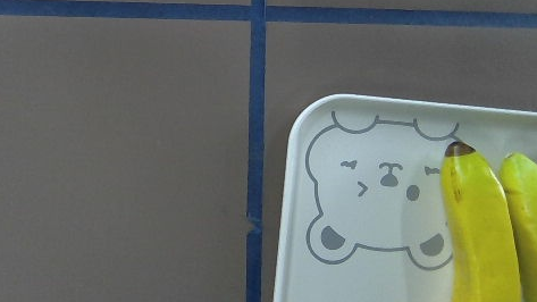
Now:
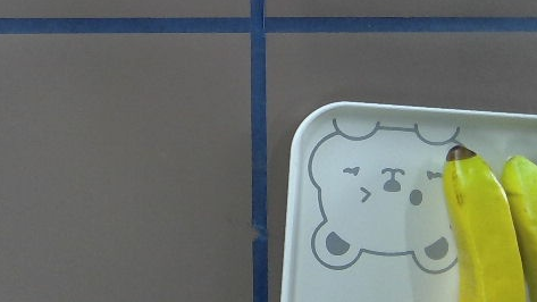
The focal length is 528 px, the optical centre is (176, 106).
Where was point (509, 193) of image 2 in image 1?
[507, 190]
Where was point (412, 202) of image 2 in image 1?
[409, 198]
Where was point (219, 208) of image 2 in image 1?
[214, 199]
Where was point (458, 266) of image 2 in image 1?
[453, 263]
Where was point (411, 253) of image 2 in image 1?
[406, 249]
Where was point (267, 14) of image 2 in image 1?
[268, 2]
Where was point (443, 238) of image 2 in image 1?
[439, 235]
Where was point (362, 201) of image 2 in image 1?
[359, 195]
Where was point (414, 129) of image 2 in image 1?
[414, 124]
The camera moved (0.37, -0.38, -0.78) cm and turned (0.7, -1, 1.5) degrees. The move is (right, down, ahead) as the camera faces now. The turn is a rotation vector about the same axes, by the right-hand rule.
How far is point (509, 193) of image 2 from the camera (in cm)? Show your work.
Same point in image 1: (507, 190)
Lens distortion: small
With the camera's turn undone = (507, 190) rotated by (-0.7, 1, -1.5) degrees = (523, 189)
Disparity in x = 523 - 509 = 14 px
Pixels from centre = 523 - 176 = 347 px
Depth = (focal length * move right - pixels from centre * move ahead) / disparity = (528 * 0.37 - 347 * (-0.78)) / 14 = (195.36 - (-270.66)) / 14 = 466.02 / 14 = 33.3 cm
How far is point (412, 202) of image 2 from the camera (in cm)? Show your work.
Same point in image 1: (409, 198)
Lens distortion: small
With the camera's turn undone = (409, 198) rotated by (-0.7, 1, -1.5) degrees = (423, 199)
Disparity in x = 423 - 412 = 11 px
Pixels from centre = 423 - 176 = 247 px
Depth = (focal length * move right - pixels from centre * move ahead) / disparity = (528 * 0.37 - 247 * (-0.78)) / 11 = (195.36 - (-192.66)) / 11 = 388.02 / 11 = 35.3 cm
